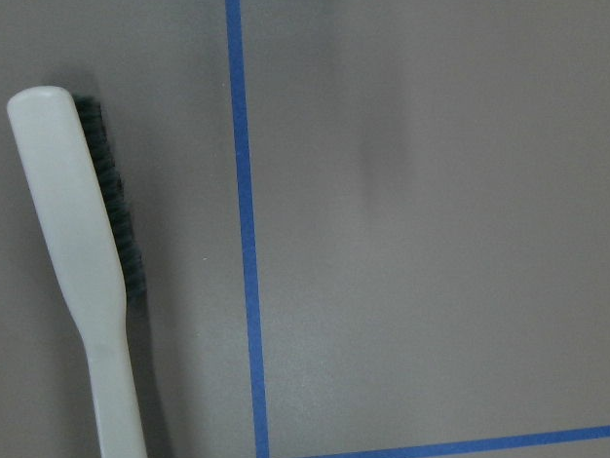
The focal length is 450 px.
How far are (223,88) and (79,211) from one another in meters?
0.126

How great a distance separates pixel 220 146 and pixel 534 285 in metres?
0.259

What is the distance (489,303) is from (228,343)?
0.658 feet

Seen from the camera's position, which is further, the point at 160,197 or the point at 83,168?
the point at 160,197

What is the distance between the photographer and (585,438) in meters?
0.364

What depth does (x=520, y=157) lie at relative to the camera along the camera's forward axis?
1.104 feet

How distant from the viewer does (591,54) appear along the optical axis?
1.091 feet

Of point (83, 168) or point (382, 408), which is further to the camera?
point (382, 408)

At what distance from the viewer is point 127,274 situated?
31.5cm

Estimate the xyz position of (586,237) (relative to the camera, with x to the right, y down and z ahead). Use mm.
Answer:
(217, 6, 347)

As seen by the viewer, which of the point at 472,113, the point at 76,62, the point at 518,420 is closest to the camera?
the point at 76,62

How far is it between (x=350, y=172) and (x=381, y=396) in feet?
0.566

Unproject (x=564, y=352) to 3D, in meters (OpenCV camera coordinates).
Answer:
(0.205, 0.097, 0.355)

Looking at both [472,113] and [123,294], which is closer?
[123,294]

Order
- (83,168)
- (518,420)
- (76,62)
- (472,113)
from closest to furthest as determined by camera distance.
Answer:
(83,168), (76,62), (472,113), (518,420)

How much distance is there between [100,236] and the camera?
10.88 inches

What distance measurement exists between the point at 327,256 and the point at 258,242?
0.052 metres

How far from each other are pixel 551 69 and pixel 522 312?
0.183 metres

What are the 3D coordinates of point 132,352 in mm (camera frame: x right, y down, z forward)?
(-126, 90, 329)

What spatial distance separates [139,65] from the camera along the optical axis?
0.310 meters

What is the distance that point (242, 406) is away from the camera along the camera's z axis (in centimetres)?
34.0

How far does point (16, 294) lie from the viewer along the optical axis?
31.9 cm

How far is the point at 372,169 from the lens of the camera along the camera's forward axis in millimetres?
329
